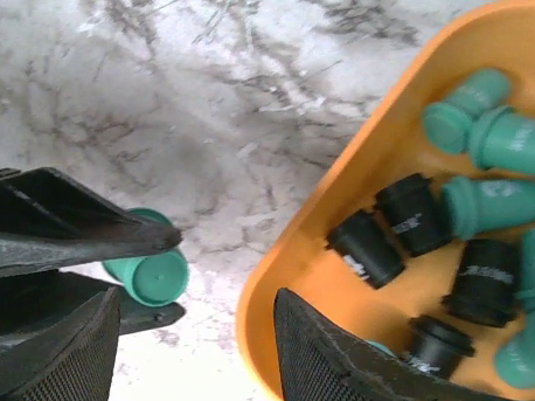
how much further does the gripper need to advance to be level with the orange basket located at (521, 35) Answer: 15 centimeters
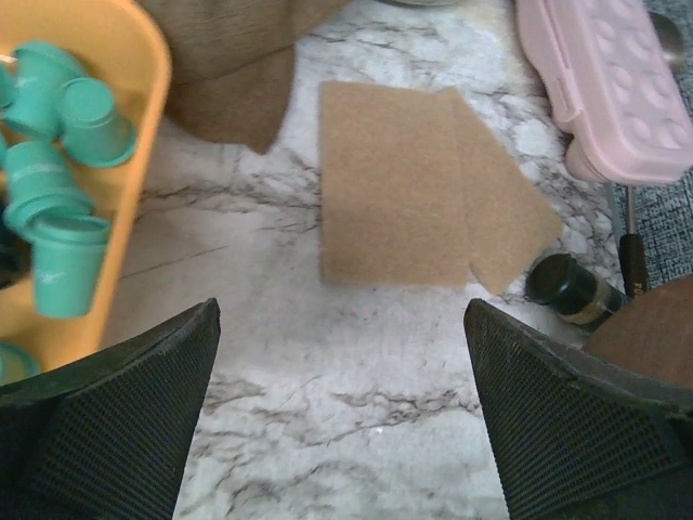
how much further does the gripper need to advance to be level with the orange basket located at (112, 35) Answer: 15 centimeters
